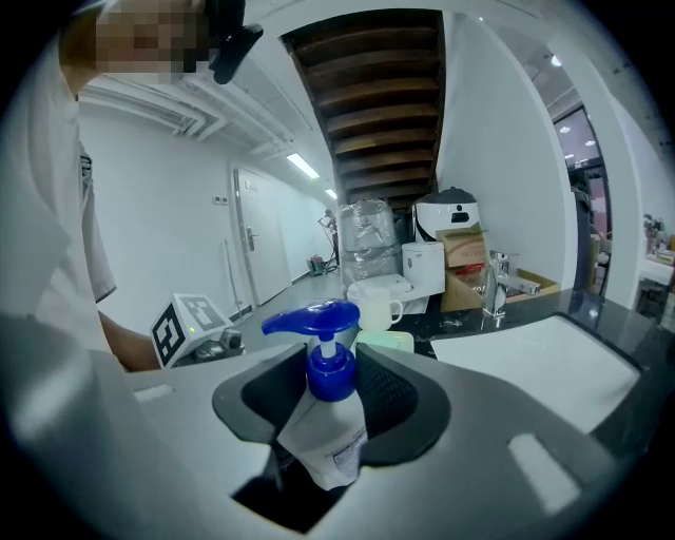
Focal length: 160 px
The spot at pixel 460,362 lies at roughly 22 cm from the camera.
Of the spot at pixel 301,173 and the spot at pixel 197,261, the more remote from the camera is the spot at pixel 301,173.
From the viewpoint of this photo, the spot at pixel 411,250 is 101 cm away.
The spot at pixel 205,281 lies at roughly 138 cm from the camera.
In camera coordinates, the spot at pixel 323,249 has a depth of 468 cm.
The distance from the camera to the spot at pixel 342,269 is 149 cm.
